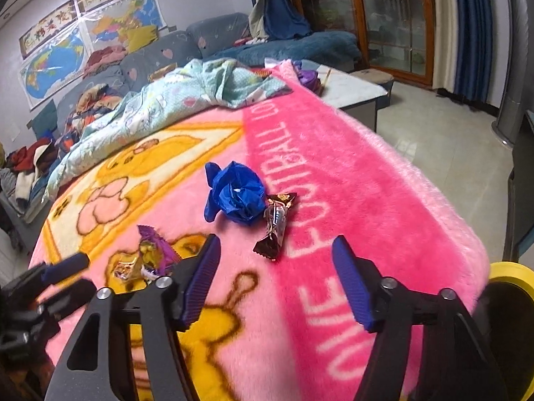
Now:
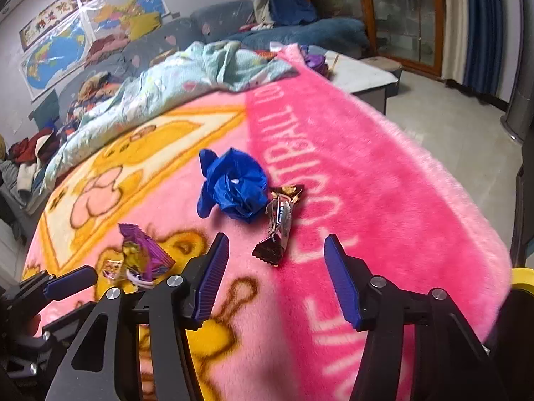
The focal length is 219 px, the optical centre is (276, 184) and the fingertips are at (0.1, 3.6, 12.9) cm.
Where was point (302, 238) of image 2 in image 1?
[295, 237]
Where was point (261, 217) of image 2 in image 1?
[260, 220]
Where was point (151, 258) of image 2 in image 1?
[165, 256]
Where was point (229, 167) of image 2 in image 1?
[231, 178]
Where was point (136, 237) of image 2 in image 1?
[153, 237]
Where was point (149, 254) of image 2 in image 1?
[163, 252]
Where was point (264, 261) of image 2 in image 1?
[263, 256]
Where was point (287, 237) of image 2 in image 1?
[282, 236]
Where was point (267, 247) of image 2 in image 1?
[265, 244]
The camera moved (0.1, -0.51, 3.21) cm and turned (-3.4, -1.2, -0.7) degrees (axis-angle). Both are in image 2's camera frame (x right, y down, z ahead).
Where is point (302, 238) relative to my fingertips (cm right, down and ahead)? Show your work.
In image 1: (295, 237)
Lens distortion: small
Without the rotation = (295, 237) rotated by (3.4, 1.2, 0.7) degrees = (299, 224)
Parallax in y = 224 - 238 = -14 px
Pixels from centre = 224 - 184 = 40 px
Depth = (focal length * move down - pixels from centre * move ahead) / parallax = (219 * (-0.51) - 40 * 3.21) / (-14) = (-111.69 - 128.4) / (-14) = -240.09 / (-14) = 17.1 cm
Right of the camera = (x - centre x) * depth / focal length = (302 - 276) * 17.1 / 219 = 2.0 cm
Down from the camera = (y - centre y) * depth / focal length = (238 - 184) * 17.1 / 219 = 4.2 cm
From the fingertips = (right, down, depth) - fingertips = (2.0, 4.2, 17.1) - (0.1, 3.6, 12.9) = (1.9, 0.6, 4.2) cm
Between the fingers? no
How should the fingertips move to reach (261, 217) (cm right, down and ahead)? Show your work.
In image 1: (260, 220)
Lens distortion: small
Without the rotation = (260, 220) rotated by (3.4, 1.2, 0.7) degrees = (264, 207)
Parallax in y = 207 - 217 = -10 px
Pixels from centre = 207 - 184 = 23 px
Depth = (focal length * move down - pixels from centre * move ahead) / parallax = (219 * (-0.51) - 23 * 3.21) / (-10) = (-111.69 - 73.83) / (-10) = -185.52 / (-10) = 18.6 cm
Right of the camera = (x - centre x) * depth / focal length = (261 - 276) * 18.6 / 219 = -1.3 cm
Down from the camera = (y - centre y) * depth / focal length = (217 - 184) * 18.6 / 219 = 2.8 cm
From the fingertips = (right, down, depth) - fingertips = (-1.3, 2.8, 18.6) - (0.1, 3.6, 12.9) = (-1.4, -0.8, 5.7) cm
Between the fingers? no
